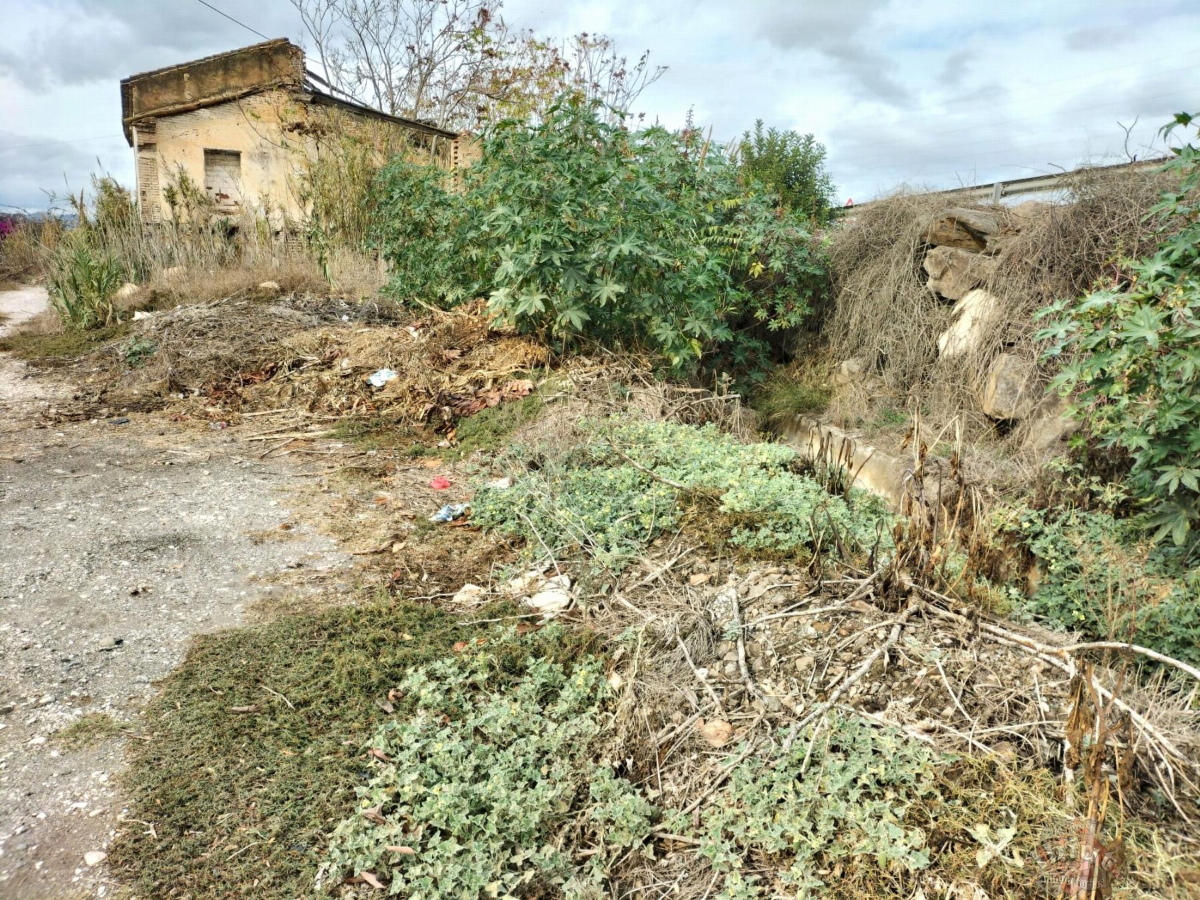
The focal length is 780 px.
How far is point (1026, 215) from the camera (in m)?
6.578
